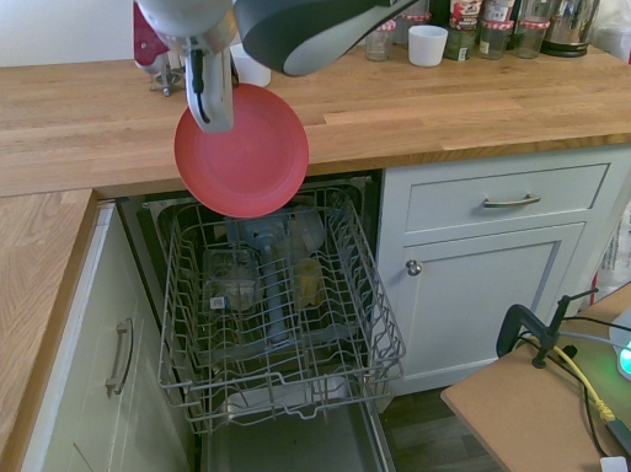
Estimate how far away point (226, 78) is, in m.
0.555
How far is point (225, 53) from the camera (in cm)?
55.5
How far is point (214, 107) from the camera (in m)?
0.511
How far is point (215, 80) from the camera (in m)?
0.504
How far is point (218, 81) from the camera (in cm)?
50.8
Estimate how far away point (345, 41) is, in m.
0.392
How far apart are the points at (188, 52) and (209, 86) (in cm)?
3.8
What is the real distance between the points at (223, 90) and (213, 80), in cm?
3.5
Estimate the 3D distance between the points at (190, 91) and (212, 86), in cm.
2.3
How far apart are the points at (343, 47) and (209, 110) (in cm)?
18.1
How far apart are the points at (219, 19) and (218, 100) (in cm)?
8.3
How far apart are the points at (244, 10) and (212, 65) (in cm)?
13.8
